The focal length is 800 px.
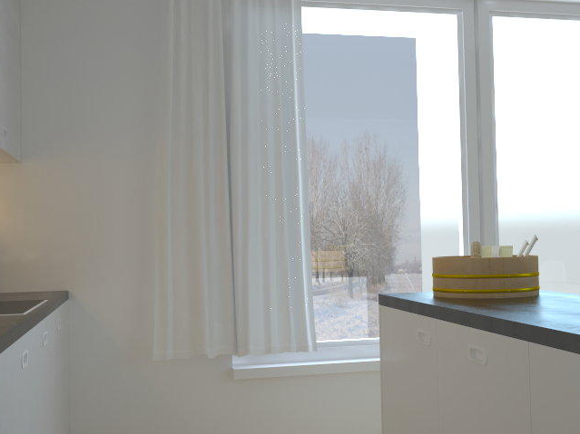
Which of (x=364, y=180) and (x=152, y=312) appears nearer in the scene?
(x=152, y=312)

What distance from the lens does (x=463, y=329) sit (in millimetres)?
2235

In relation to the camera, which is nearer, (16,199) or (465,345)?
(465,345)

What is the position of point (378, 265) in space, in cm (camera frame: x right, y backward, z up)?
(47, -420, -25)

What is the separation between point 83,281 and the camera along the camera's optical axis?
12.6ft

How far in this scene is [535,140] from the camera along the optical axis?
4.39 m

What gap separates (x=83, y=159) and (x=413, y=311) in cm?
193

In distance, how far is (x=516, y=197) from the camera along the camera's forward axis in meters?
4.36

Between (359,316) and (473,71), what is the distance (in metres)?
1.46

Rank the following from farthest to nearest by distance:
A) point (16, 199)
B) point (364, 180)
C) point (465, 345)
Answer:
point (364, 180)
point (16, 199)
point (465, 345)

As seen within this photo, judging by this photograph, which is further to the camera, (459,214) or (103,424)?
(459,214)

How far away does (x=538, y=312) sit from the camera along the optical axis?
214 cm

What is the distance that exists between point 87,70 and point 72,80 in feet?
0.28

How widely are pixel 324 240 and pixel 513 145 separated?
1.19 metres

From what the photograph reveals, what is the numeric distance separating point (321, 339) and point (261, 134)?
109 cm

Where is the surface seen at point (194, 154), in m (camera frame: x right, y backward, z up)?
(-0.45, -3.87, 0.30)

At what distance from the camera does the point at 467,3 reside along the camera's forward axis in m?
4.31

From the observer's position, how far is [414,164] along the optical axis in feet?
14.0

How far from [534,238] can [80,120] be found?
217 cm

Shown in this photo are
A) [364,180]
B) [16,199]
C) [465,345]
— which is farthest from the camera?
[364,180]

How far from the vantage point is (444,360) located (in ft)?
7.81

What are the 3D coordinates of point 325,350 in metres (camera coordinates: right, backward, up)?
(0.18, -4.10, -0.68)

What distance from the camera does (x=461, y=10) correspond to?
170 inches
